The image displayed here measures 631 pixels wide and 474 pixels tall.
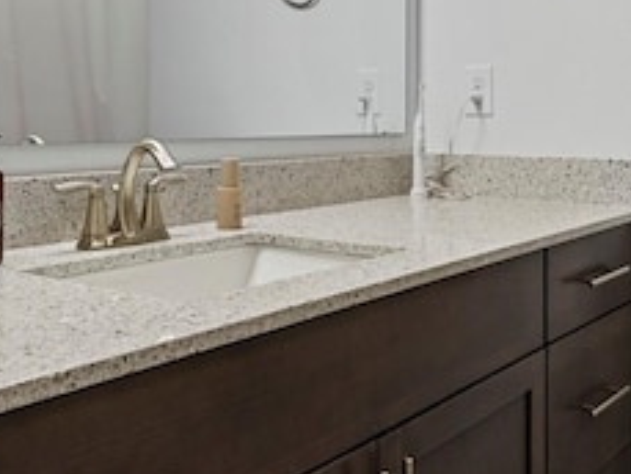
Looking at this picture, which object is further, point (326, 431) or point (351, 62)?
point (351, 62)

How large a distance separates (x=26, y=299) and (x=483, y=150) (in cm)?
124

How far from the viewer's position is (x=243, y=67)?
5.66ft

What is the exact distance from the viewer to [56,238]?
1347 millimetres

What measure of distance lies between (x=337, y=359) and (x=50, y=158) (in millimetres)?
632

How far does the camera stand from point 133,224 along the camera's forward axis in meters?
1.36

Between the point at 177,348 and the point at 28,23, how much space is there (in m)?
0.75

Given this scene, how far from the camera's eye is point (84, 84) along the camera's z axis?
1417mm

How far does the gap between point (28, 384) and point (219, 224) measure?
864mm

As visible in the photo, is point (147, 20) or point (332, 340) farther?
point (147, 20)

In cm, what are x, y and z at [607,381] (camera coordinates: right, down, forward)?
(55, 26, 168)

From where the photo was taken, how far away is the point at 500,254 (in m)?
1.26

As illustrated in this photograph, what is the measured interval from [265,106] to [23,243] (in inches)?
24.6

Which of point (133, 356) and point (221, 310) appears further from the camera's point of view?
point (221, 310)

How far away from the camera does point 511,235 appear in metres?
1.38

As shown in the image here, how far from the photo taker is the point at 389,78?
6.59ft

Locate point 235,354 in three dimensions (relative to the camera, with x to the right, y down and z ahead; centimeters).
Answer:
(-7, 11, 87)

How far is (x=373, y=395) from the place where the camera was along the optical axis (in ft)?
3.46

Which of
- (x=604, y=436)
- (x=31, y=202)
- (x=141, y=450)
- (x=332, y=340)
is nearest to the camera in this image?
(x=141, y=450)

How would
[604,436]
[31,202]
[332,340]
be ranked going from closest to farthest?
[332,340] → [31,202] → [604,436]

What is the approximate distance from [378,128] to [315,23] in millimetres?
293

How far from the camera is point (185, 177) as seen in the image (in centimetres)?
154

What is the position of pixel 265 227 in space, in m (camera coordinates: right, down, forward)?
(-0.08, -0.02, 1.55)
